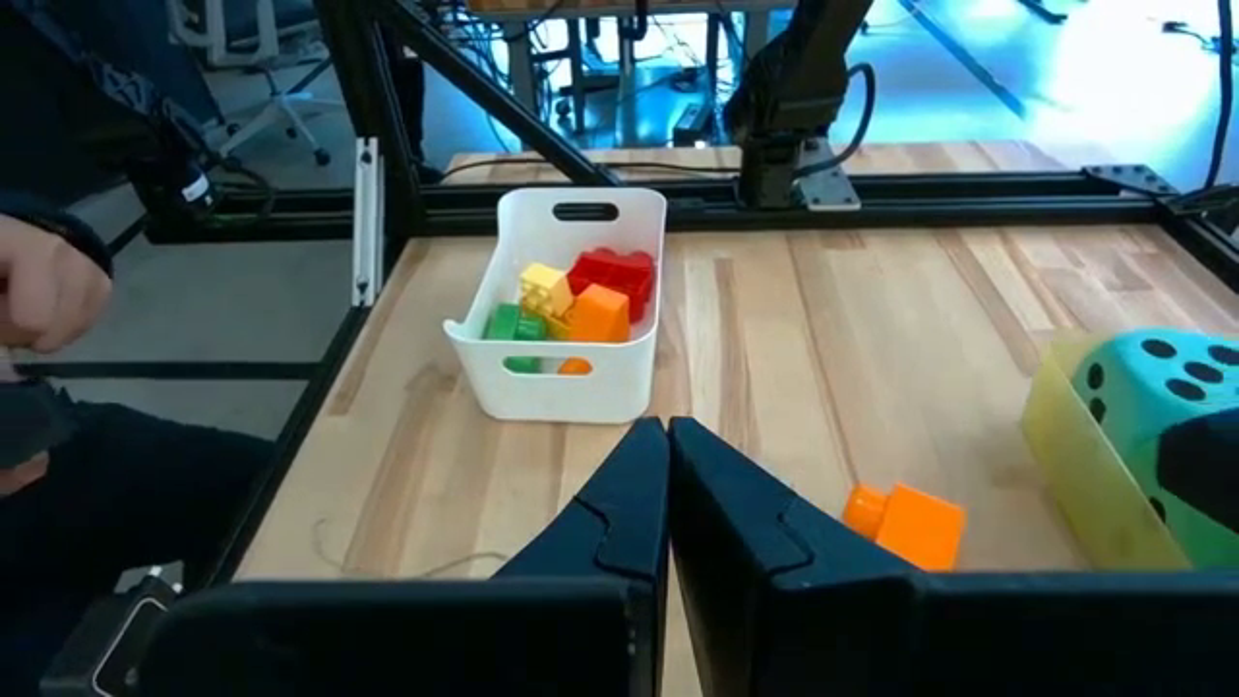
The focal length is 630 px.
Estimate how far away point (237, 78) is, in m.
3.108
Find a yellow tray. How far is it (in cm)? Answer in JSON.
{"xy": [1125, 539], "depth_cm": 32.5}
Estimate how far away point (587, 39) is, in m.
2.798
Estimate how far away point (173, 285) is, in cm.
209.3
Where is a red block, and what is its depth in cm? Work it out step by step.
Position in the image: (622, 272)
Edge pixels: (580, 258), (649, 293)
Span in the image = sqrt((649 - 580)^2 + (293 - 258)^2) = 77 px
Actual span ≈ 6.6 cm
Depth = focal length * actual span / span in the image = 630 * 6.6 / 77 = 54.0 cm
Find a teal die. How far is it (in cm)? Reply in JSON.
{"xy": [1154, 384], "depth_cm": 33.2}
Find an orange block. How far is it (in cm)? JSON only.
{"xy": [910, 521], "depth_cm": 33.6}
